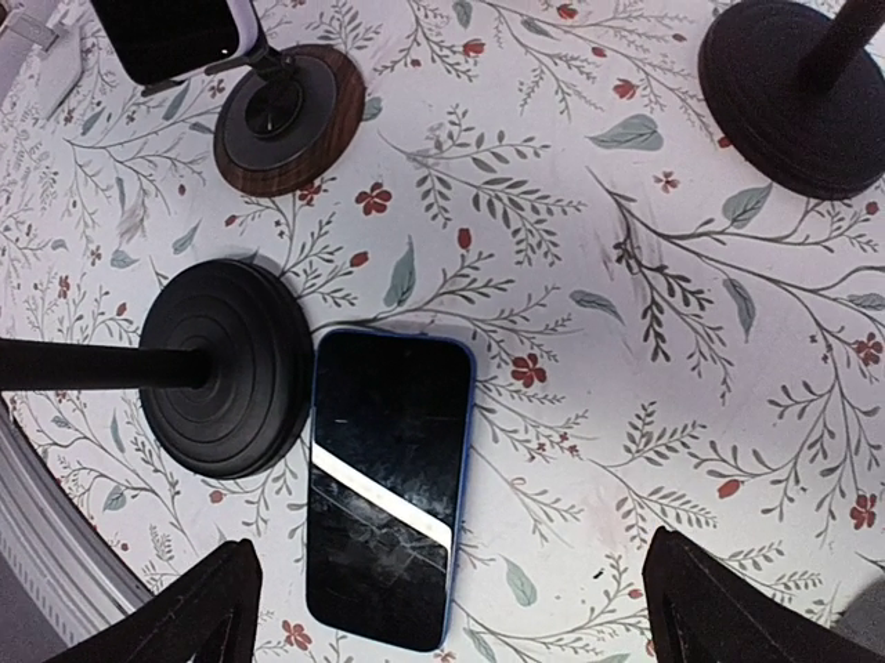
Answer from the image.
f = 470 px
Question: How far past the fingertips, in the pointing direction, is the phone stand at column 791, row 82?
(A) 223 mm
(B) 75 mm
(C) 385 mm
(D) 129 mm
Answer: D

Question: In the wrist camera image, what side-to-side and up-down translation aligns the tool tip with the phone stand at column 791, row 82?
(A) right: 162 mm and down: 125 mm
(B) left: 162 mm and up: 125 mm
(C) left: 162 mm and down: 125 mm
(D) right: 162 mm and up: 125 mm
Answer: D

